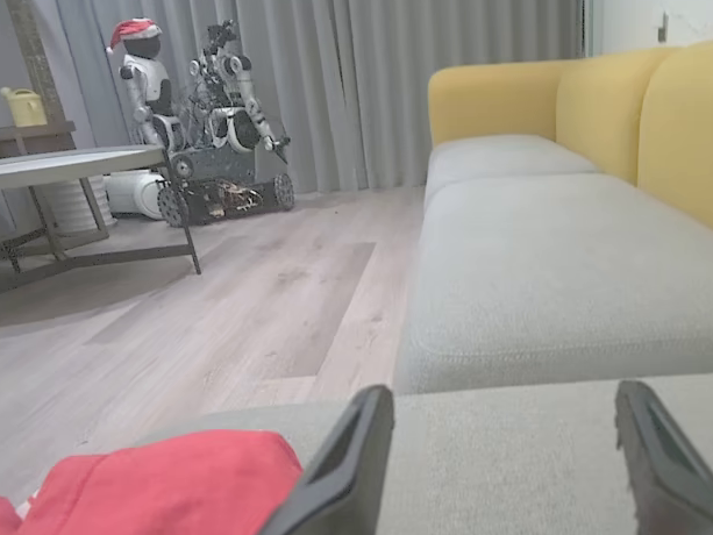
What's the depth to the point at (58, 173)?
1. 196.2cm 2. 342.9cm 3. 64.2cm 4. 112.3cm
1.

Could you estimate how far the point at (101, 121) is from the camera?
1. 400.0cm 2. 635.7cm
1.

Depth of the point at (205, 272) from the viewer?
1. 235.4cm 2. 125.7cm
1.

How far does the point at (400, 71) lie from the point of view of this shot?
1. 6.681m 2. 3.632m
2.

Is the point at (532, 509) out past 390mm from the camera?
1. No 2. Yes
1.

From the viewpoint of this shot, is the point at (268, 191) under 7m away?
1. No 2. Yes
2.

